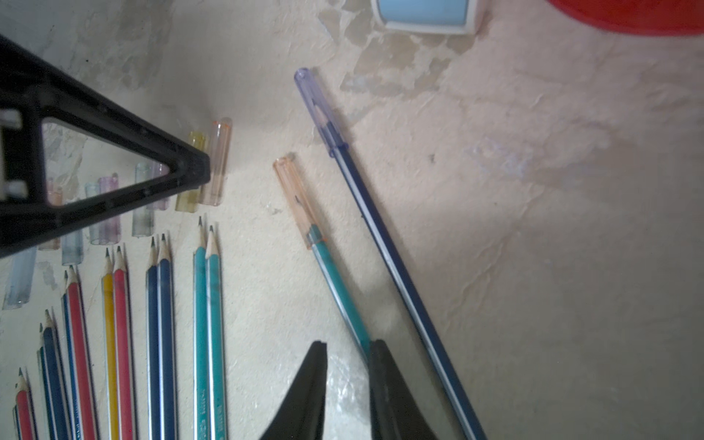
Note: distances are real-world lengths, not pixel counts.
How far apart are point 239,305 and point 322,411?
7.5 centimetres

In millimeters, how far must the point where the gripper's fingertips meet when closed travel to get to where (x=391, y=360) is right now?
20

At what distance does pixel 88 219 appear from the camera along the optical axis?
3.84 inches

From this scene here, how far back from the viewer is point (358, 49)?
129 mm

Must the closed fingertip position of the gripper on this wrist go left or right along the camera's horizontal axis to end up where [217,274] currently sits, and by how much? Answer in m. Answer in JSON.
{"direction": "left", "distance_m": 0.076}

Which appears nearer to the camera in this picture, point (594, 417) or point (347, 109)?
point (594, 417)

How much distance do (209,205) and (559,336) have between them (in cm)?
18.1

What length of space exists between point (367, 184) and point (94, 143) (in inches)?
9.66

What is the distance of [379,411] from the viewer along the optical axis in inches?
2.91

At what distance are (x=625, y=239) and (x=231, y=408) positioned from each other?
18.7cm

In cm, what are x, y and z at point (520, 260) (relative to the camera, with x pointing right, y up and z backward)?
(6.6, -1.5, -9.5)

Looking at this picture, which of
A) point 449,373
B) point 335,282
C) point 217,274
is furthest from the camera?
point 217,274

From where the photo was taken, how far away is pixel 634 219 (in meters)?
0.085

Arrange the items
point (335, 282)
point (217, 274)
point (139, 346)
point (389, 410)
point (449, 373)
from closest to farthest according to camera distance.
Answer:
point (389, 410) → point (449, 373) → point (335, 282) → point (217, 274) → point (139, 346)

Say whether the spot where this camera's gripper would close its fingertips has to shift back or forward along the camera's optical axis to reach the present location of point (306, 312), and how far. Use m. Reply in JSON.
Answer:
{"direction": "forward", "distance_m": 0.028}

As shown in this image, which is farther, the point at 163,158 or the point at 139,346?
the point at 139,346

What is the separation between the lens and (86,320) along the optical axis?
0.187m

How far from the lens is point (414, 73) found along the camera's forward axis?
117 millimetres

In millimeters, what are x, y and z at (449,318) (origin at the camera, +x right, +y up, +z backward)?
(42, -38, -101)

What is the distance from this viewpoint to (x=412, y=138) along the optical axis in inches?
4.49

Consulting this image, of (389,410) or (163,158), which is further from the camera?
(163,158)

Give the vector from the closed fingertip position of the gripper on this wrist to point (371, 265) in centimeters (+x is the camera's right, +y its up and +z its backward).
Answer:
(1.0, 3.0, -2.0)

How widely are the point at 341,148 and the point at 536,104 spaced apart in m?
0.082

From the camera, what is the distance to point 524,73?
0.330 feet

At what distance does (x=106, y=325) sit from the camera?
168 mm

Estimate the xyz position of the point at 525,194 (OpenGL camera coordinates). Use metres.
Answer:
(0.069, 0.009, -0.096)
